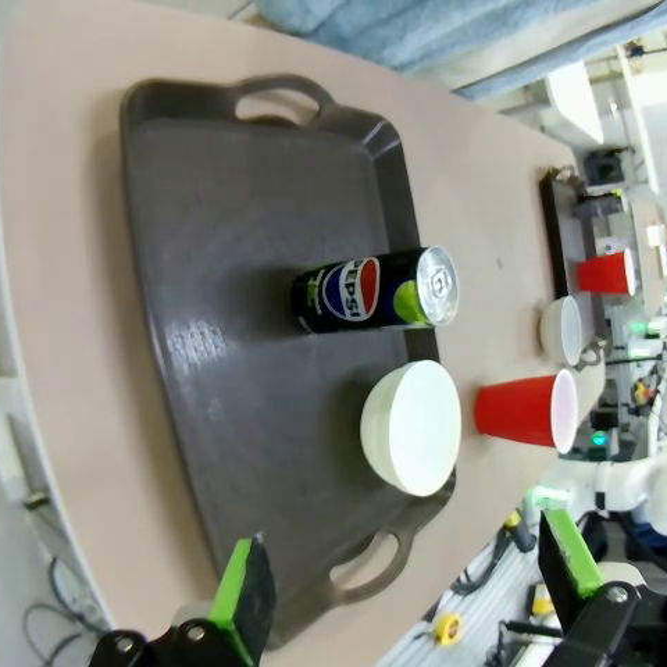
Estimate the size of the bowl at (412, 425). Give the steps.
Physical span: about 10.6 cm
Edge pixels: (411, 363), (411, 495)
Span in pixels = 495 - 363 = 132 px
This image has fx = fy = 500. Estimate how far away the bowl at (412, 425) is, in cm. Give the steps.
Distance = focal length * physical span / span in pixels = 500 * 10.6 / 132 = 40.2 cm
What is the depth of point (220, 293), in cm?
31.9
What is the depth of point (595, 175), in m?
4.74
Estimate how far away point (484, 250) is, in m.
0.65
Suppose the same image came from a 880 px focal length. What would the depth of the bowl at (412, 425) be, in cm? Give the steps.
Distance = focal length * physical span / span in pixels = 880 * 10.6 / 132 = 70.7 cm
